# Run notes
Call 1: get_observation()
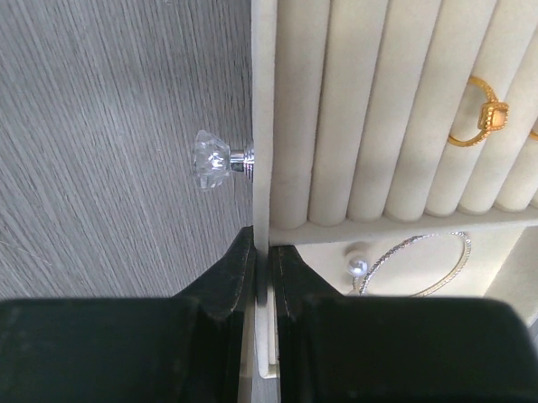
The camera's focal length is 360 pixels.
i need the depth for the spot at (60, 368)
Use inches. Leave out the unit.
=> 1.2
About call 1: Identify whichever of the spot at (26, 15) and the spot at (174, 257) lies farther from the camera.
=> spot at (174, 257)
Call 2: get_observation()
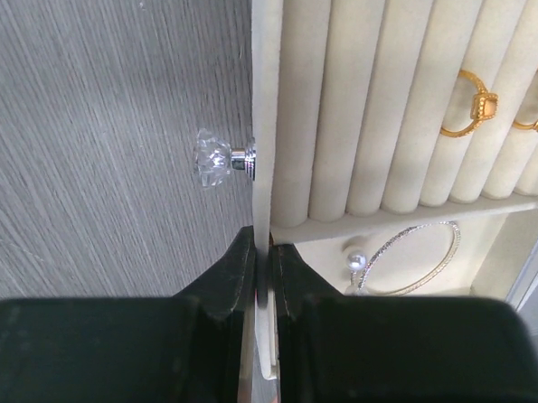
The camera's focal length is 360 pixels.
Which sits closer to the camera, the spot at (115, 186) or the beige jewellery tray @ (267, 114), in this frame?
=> beige jewellery tray @ (267, 114)
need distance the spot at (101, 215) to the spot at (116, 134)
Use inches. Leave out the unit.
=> 2.2
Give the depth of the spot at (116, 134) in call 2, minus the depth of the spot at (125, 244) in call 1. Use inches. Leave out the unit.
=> -1.1
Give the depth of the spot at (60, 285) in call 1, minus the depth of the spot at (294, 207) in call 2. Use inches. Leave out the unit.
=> 3.2
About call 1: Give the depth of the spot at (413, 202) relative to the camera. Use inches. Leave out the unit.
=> 5.4
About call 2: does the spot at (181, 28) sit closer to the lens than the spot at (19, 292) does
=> yep
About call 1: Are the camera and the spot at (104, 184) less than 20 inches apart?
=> yep
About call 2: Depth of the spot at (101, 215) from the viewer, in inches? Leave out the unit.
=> 8.4
